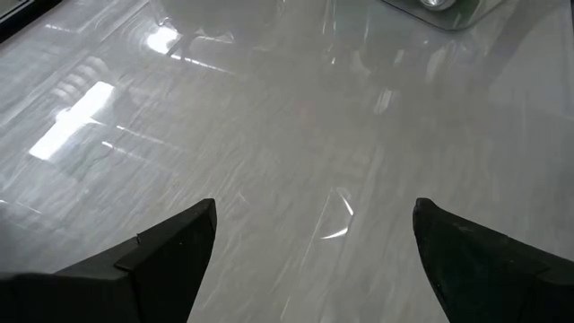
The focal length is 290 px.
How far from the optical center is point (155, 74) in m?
0.360

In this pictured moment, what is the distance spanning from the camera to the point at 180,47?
38.7 centimetres

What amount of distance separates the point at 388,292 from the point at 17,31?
1.984 ft

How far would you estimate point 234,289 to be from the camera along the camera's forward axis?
0.224 m

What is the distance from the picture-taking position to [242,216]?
0.255m

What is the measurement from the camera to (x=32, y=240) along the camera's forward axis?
10.01 inches

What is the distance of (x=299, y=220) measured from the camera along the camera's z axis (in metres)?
0.250

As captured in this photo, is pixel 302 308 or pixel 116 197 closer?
pixel 302 308

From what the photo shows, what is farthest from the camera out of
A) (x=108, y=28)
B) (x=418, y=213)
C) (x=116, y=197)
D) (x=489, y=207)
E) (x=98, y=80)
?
(x=108, y=28)

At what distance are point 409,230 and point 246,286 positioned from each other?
140mm

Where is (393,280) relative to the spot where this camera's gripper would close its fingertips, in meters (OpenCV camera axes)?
(0.069, 0.069, 0.111)

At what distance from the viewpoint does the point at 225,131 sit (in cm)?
30.6

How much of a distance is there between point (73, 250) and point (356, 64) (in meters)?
0.346

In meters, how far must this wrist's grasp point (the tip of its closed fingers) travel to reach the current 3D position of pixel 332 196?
0.153

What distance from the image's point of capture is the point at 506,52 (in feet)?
1.128

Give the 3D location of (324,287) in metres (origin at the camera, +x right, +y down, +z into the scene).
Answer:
(0.027, 0.094, 0.221)

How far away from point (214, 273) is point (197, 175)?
95 mm

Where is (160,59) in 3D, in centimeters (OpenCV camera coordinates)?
(-16.8, -13.6, 37.6)

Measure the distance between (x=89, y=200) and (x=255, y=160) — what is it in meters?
0.161

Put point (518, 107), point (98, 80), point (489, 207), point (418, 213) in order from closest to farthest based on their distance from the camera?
1. point (418, 213)
2. point (489, 207)
3. point (518, 107)
4. point (98, 80)

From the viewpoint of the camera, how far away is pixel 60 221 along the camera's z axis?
0.860ft

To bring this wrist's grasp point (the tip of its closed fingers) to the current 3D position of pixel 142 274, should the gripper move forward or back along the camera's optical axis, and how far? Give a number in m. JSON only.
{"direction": "back", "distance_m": 0.047}

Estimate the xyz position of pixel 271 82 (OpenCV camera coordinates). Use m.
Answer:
(-0.021, -0.096, 0.341)

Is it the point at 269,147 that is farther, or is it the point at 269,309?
the point at 269,147

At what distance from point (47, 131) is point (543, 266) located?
1.376 ft

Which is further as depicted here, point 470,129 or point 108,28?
point 108,28

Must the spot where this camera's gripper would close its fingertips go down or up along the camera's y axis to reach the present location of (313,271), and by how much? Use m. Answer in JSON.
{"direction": "down", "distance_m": 0.065}
